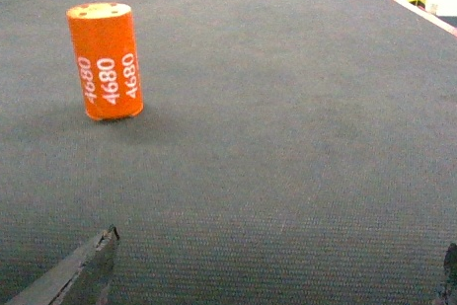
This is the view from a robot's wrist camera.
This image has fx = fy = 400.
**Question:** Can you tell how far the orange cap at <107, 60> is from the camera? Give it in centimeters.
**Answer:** 28.6 cm

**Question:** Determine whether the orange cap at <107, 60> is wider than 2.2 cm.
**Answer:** yes

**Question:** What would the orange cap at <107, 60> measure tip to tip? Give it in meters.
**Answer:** 0.088 m

